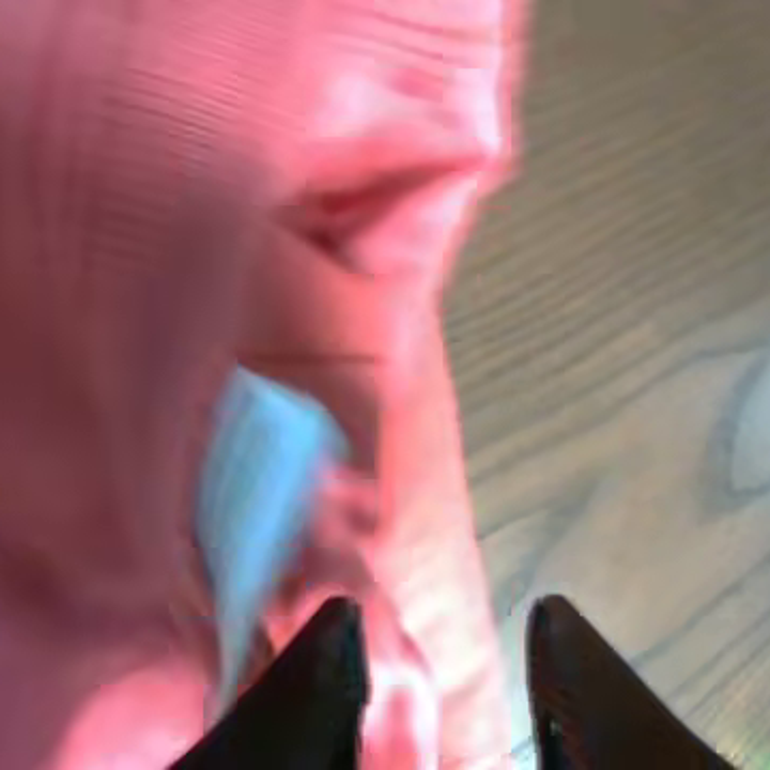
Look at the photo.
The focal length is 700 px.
Work out how the tool tip must move in its own frame to touch the red cloth near (39,321). Report lengths in inches.

Shift 3.3 inches to the left, 0.8 inches up and 2.5 inches forward.

